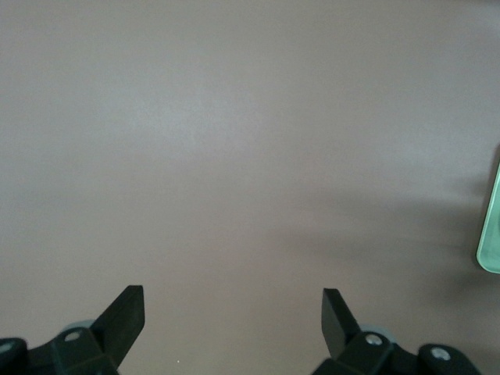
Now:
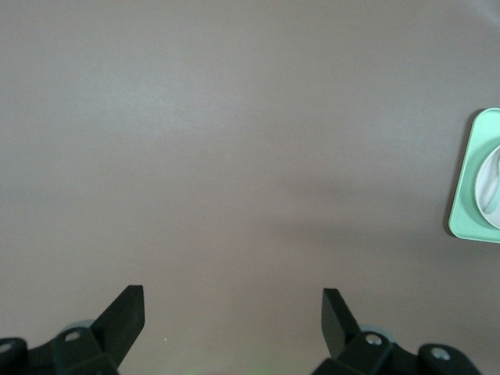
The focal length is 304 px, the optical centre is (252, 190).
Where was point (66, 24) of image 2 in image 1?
[98, 52]
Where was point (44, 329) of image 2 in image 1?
hidden
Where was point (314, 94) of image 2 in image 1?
[335, 119]
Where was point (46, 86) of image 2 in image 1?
[76, 109]
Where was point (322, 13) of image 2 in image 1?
[344, 40]
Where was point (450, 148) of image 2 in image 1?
[478, 176]
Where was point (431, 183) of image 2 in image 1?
[457, 213]
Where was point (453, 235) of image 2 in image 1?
[481, 268]
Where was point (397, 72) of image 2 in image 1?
[421, 98]
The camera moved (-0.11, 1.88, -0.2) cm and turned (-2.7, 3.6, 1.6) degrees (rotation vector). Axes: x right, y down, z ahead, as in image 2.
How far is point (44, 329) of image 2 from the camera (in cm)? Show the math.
Same point in image 1: hidden, so can't triangulate
Depth by eye ≈ 66.9 cm
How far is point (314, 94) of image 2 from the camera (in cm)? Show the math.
Same point in image 1: (335, 119)
Lens distortion: small
Without the rotation = (335, 119) rotated by (2.7, -3.6, -1.6) degrees = (313, 103)
Parallax in y = 103 - 94 = 9 px, too small to triangulate
Depth by eye ≈ 58.8 cm
